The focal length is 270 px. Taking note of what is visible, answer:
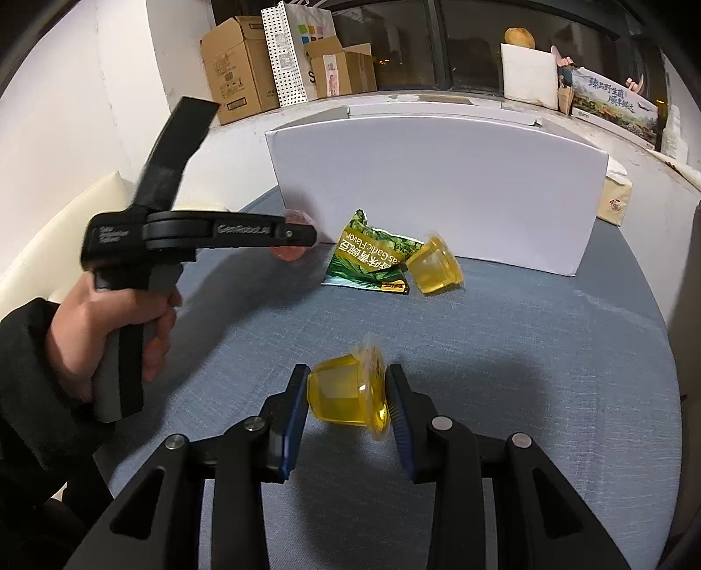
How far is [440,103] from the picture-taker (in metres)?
0.272

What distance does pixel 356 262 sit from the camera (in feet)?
0.677

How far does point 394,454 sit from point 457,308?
0.365ft

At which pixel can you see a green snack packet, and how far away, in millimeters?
(373, 259), 203 millimeters

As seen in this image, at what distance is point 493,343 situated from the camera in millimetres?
157

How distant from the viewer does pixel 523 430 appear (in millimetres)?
113

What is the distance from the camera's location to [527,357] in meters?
0.143

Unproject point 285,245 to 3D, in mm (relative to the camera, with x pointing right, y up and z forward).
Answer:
(-39, 38, 170)

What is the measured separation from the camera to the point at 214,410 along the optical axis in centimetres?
15.3

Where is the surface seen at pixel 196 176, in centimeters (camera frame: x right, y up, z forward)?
(-50.9, 43.0, 74.3)

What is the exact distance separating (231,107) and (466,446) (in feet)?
3.421

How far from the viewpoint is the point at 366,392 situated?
0.336ft

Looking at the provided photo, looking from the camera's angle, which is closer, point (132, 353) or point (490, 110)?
point (132, 353)

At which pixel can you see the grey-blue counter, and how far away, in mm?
[548,351], 142 mm

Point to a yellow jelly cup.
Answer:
[346, 393]

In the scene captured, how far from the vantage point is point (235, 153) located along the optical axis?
607 mm

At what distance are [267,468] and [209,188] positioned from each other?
0.918 m

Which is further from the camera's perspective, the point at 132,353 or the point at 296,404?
the point at 132,353

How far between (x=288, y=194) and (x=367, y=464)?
0.230 metres

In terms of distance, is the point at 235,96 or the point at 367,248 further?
the point at 235,96
